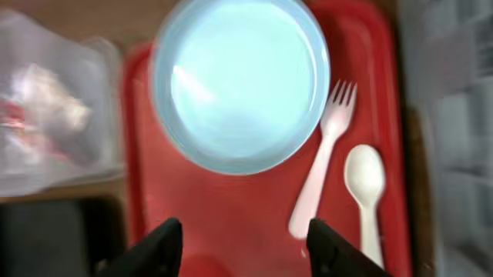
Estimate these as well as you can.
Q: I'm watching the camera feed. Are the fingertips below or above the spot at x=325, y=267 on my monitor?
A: The fingertips appear above the spot at x=325, y=267 in the 2D image.
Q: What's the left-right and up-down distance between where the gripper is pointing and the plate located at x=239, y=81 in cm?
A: Move 0.6 cm to the left and 1.6 cm up to align with the plate located at x=239, y=81.
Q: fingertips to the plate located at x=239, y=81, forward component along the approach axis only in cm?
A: Roughly 19.3 cm.
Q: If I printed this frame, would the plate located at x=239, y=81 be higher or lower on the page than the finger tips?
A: The plate located at x=239, y=81 is higher in the frame.
